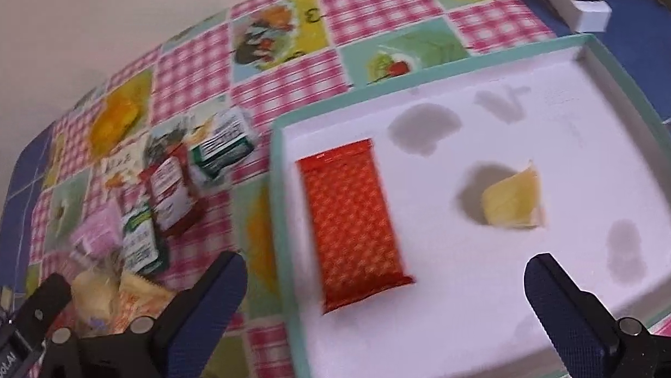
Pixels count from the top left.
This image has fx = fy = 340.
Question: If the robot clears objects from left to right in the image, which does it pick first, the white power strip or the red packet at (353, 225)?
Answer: The red packet.

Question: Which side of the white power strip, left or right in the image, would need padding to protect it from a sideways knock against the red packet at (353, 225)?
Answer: Left.

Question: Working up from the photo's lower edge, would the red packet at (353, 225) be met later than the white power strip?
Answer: No.

